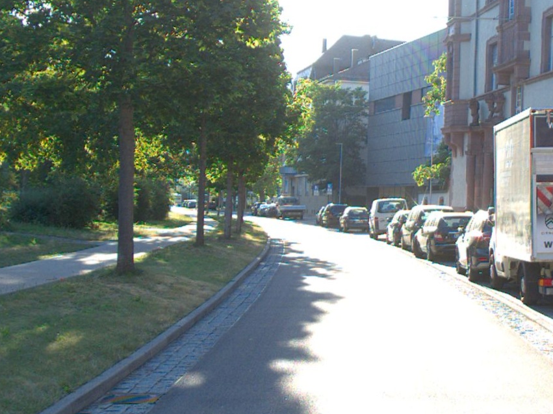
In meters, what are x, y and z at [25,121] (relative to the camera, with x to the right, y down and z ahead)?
(-9.93, -3.24, 42.61)

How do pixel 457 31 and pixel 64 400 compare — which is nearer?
pixel 64 400

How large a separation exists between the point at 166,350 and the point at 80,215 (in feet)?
85.0

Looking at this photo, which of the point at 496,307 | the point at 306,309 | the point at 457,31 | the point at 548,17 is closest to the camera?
the point at 306,309

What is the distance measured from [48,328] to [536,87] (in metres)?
34.5

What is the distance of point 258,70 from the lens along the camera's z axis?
28.0 metres

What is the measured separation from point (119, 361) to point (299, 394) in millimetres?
2180

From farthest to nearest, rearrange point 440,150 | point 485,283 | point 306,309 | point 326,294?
point 440,150, point 485,283, point 326,294, point 306,309

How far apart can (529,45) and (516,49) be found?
57 centimetres

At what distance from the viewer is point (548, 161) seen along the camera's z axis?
16.1m

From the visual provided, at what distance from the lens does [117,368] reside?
396 inches

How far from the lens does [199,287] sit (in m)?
17.9

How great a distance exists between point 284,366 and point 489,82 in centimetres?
4173

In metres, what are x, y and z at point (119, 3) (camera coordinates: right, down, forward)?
(-2.74, -3.42, 18.78)

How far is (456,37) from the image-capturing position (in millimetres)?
53785

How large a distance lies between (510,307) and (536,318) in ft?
5.15

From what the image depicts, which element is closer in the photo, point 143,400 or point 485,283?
point 143,400

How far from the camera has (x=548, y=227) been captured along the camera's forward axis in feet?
52.6

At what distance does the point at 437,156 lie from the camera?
69091 millimetres

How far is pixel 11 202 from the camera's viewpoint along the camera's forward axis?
1159 inches

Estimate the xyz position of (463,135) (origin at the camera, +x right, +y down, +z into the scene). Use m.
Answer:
(9.74, -3.57, 54.00)

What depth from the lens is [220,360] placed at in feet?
36.6

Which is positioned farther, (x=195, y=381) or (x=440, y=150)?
(x=440, y=150)
